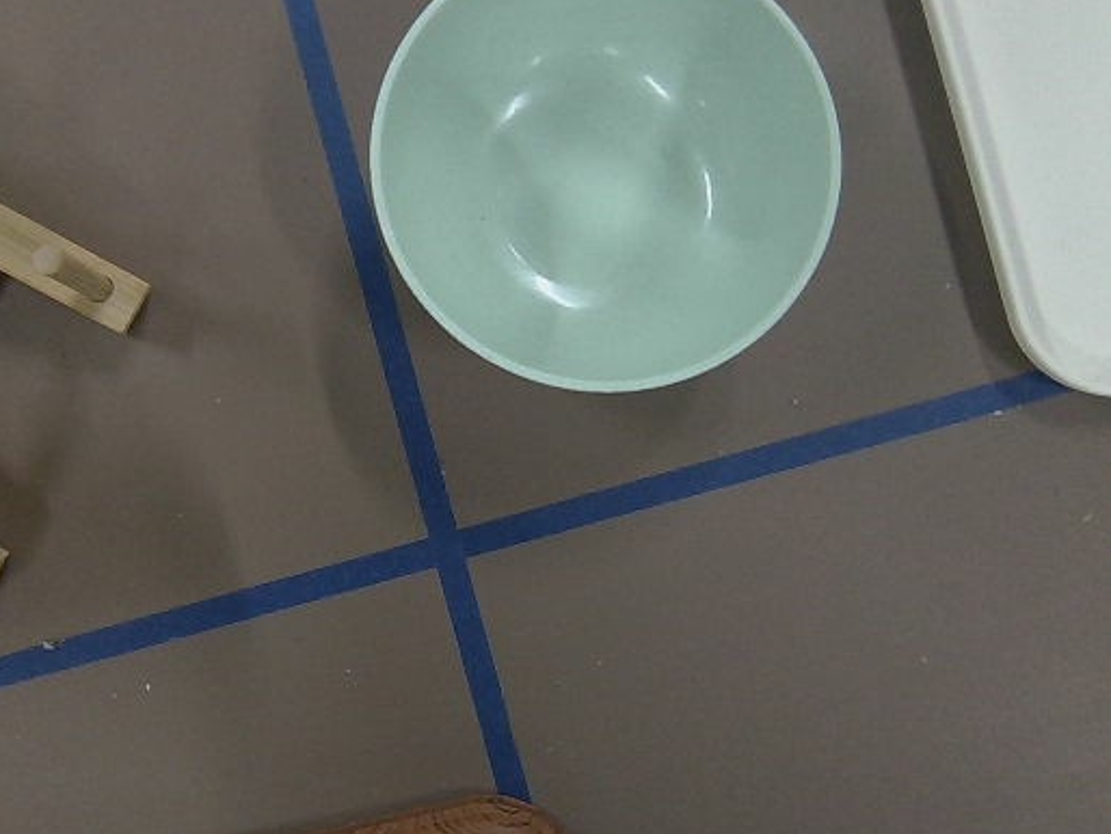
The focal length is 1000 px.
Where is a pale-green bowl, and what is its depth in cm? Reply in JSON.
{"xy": [606, 145], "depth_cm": 33.0}
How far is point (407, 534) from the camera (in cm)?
33.7
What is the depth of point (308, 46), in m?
0.35
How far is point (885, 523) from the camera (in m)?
0.34
